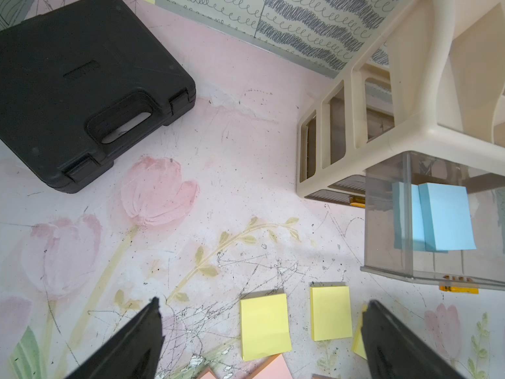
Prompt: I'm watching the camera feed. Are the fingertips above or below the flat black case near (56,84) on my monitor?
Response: below

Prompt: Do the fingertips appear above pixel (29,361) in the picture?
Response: yes

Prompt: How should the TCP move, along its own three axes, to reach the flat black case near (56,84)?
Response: 25.8 centimeters to the left, then 7.5 centimeters up, then 23.8 centimeters forward

